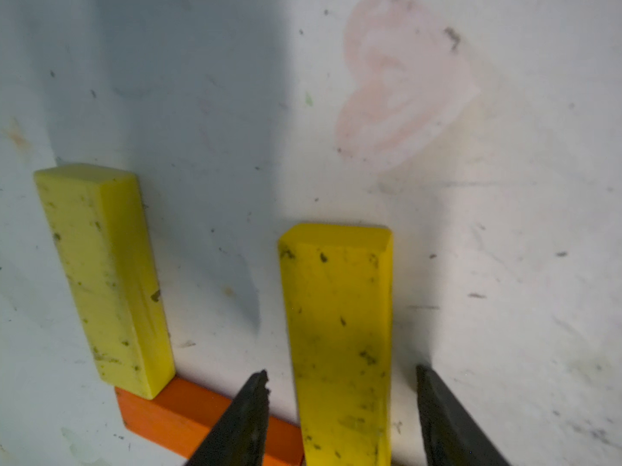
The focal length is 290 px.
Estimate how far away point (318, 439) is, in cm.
9.6
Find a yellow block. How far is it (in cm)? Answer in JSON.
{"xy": [90, 198], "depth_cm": 9.1}
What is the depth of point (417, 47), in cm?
6.5
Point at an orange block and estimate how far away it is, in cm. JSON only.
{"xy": [176, 418], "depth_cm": 12.0}
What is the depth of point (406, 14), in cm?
6.3
